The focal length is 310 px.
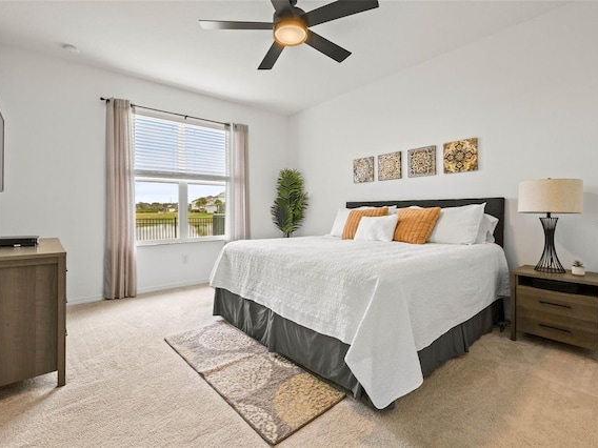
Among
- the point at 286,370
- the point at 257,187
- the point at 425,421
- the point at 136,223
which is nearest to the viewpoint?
the point at 425,421

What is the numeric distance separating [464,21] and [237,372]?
11.7 feet

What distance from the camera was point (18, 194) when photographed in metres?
3.32

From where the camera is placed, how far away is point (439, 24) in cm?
290

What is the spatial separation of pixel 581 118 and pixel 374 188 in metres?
2.15

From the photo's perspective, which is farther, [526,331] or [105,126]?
[105,126]

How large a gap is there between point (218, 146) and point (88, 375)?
3599 mm

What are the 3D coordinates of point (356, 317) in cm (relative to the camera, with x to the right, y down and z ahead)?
(32, 52, 173)

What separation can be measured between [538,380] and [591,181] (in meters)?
1.74

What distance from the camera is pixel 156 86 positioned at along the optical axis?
4.19 metres

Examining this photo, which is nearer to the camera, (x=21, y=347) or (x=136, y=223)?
(x=21, y=347)

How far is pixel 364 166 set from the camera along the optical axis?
4347mm

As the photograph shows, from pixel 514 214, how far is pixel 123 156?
4.45 m

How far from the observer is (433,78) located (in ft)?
11.8

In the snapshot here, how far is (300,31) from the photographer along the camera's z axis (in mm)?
2254

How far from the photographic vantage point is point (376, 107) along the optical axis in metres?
4.20

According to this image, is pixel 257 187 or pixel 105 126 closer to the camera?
pixel 105 126

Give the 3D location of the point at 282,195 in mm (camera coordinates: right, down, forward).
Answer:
(-285, -501, 5350)

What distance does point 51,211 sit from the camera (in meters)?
3.51

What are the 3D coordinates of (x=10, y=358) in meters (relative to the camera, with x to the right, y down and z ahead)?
(-1.66, 0.77, 1.77)

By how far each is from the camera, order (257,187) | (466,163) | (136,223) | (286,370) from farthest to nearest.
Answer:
(257,187)
(136,223)
(466,163)
(286,370)

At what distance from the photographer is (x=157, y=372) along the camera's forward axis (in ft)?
6.85

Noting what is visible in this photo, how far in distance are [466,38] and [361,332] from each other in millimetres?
3227
